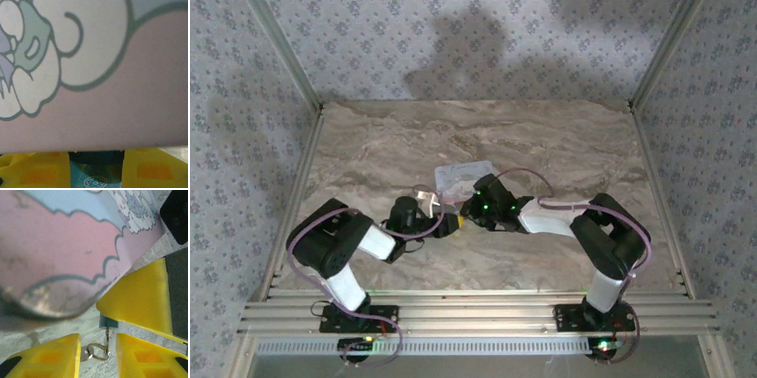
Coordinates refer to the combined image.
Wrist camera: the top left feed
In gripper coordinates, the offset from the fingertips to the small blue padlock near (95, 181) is 0.0 cm right, 0.4 cm down and 1.1 cm back.
